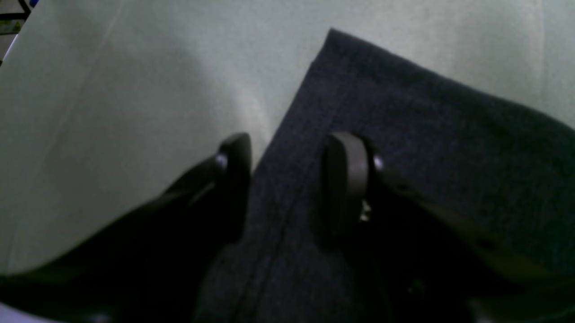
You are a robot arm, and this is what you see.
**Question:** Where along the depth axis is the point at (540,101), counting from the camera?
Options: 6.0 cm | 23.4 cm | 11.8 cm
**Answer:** 11.8 cm

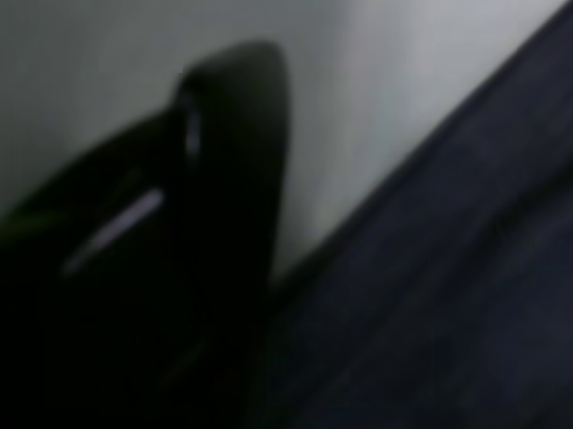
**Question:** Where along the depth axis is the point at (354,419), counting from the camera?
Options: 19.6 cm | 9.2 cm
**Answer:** 19.6 cm

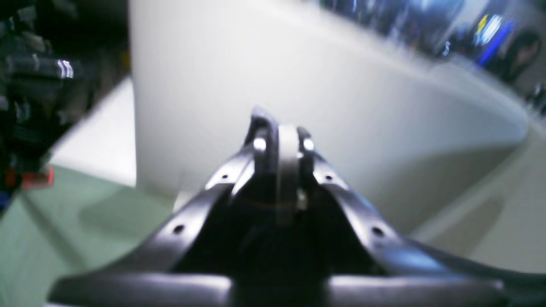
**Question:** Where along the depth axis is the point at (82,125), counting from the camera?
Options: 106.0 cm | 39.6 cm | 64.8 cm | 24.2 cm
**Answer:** 64.8 cm

